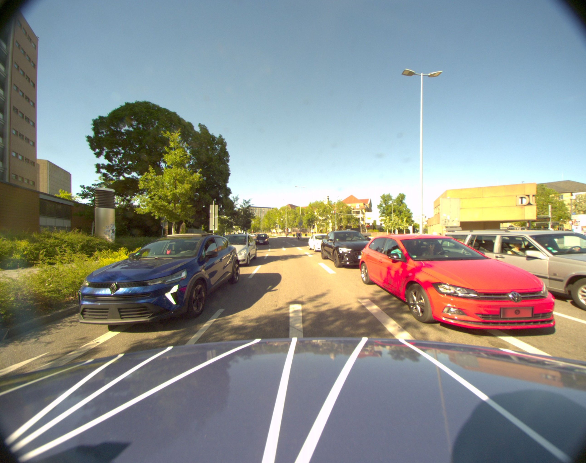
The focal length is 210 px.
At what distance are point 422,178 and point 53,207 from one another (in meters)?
32.0

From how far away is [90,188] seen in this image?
1586 centimetres

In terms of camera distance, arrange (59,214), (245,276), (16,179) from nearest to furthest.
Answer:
(245,276), (59,214), (16,179)

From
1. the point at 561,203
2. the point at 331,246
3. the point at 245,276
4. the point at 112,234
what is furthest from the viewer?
the point at 561,203

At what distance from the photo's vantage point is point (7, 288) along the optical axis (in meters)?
4.45

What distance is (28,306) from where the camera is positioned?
3.97 meters

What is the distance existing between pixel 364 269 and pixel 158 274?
193 inches

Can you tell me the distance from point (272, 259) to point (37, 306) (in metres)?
9.95

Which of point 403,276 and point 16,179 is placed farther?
point 16,179

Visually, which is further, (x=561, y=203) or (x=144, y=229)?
(x=561, y=203)

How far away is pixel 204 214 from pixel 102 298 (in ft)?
89.0

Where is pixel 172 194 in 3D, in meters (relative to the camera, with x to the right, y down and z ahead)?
(-5.78, -1.77, 10.00)

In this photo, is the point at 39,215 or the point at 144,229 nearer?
the point at 39,215

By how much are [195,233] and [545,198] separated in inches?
4759

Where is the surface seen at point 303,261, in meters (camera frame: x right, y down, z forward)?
(0.59, 1.77, 12.31)

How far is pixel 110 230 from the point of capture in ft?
43.3

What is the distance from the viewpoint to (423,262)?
4664mm

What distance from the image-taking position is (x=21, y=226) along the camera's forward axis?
627 inches

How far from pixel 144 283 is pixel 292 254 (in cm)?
1333

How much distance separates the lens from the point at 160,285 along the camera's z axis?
331cm

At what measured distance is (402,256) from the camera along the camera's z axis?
15.9 feet

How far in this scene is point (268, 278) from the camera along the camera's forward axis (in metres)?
7.86

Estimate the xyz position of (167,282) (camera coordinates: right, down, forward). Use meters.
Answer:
(-2.04, 0.84, 3.37)
